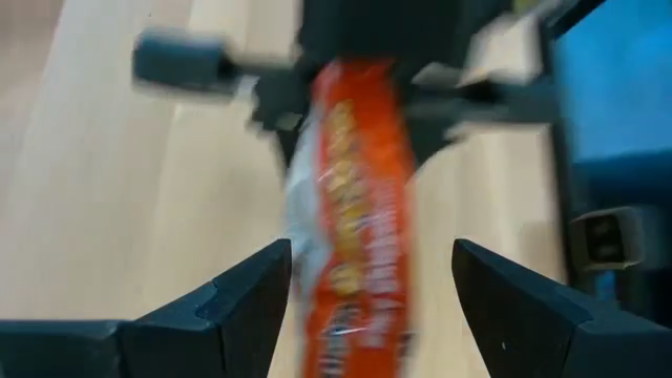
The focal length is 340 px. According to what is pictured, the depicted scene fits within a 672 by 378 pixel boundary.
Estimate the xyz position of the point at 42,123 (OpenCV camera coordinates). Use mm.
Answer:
(-217, -51, 246)

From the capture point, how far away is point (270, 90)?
0.15 metres

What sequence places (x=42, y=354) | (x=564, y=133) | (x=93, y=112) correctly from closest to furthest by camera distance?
(x=42, y=354) < (x=93, y=112) < (x=564, y=133)

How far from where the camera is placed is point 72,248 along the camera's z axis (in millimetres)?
228

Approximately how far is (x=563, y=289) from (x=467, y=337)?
221 millimetres

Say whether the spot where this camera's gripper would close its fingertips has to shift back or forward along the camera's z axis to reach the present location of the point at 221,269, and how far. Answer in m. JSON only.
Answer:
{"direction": "forward", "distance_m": 0.134}

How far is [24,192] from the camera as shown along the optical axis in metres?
0.23

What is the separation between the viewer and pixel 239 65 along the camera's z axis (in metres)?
0.15

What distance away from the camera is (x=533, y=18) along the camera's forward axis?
38.2 centimetres

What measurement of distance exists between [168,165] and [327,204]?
0.649 feet

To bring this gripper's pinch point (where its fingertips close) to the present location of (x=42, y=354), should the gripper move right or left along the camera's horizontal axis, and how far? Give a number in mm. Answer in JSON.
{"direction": "left", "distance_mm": 42}

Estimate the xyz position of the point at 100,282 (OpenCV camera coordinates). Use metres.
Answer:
(-0.160, 0.061, 0.226)

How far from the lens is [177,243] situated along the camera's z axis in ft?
0.80

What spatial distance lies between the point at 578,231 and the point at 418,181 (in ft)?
0.48

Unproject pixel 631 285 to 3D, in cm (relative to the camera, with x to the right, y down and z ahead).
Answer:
(23.1, 7.3, 26.5)

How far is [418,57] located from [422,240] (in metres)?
0.20

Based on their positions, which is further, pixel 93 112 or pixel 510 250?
pixel 510 250

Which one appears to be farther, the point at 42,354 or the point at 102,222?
the point at 102,222

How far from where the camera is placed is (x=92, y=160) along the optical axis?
24.6 centimetres

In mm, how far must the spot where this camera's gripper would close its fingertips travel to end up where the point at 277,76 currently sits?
88

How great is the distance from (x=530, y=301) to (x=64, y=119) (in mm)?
313

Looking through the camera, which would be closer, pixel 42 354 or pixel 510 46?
pixel 42 354

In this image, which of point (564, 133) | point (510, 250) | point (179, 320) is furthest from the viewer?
point (564, 133)

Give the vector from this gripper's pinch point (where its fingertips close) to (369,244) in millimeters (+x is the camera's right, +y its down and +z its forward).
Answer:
(-1, -4, -8)

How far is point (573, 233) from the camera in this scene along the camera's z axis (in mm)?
296

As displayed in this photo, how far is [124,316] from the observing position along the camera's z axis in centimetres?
22.3

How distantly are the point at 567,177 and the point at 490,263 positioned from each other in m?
0.31
